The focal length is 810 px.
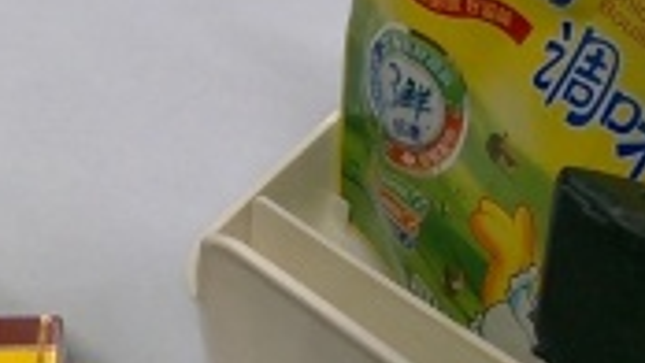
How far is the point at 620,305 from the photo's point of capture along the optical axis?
0.088 m

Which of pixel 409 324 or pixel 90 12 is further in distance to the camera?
pixel 90 12

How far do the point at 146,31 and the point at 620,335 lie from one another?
32.2 cm

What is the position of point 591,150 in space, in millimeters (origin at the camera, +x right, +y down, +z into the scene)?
(53, -7, 176)

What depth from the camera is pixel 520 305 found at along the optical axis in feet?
0.674

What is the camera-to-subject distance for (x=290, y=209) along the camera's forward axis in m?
0.266

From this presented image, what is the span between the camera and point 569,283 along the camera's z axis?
0.097 m

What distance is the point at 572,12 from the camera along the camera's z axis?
17.4 centimetres

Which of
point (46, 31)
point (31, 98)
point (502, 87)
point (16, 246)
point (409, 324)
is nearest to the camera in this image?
point (502, 87)

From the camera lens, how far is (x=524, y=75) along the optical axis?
189 mm

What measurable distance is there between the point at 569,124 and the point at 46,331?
6.16 inches

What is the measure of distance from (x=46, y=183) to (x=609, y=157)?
0.213 m

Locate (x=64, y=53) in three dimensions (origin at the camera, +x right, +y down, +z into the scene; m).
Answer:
(-0.120, -0.060, 0.360)

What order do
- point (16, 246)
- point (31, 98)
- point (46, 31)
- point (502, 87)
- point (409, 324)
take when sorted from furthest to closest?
point (46, 31) > point (31, 98) > point (16, 246) > point (409, 324) > point (502, 87)

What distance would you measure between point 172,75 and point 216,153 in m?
0.053

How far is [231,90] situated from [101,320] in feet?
0.420

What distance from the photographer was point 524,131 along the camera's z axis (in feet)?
0.627

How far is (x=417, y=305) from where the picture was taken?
0.698ft

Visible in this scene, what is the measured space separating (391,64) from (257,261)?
0.240 feet

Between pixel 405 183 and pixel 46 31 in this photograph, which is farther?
pixel 46 31

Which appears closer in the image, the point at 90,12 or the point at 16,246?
the point at 16,246

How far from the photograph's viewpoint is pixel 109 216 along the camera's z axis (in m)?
0.299

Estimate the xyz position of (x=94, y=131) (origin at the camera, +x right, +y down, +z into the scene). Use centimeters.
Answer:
(-9.6, -2.1, 32.8)
